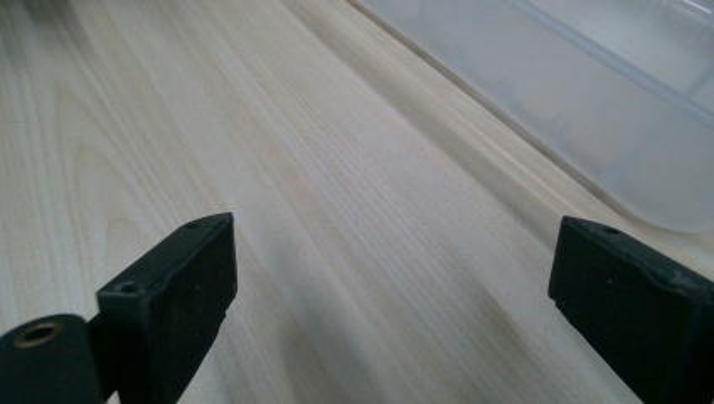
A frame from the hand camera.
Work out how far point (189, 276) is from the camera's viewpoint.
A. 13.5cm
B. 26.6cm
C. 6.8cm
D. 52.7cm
C.

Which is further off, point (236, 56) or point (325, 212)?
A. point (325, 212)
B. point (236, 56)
B.

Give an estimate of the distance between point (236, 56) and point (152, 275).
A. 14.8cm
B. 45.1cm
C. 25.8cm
A.

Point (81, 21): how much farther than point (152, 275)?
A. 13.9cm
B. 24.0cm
A.

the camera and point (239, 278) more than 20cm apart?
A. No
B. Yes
A.

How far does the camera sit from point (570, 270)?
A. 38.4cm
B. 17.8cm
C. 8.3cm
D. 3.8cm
C.

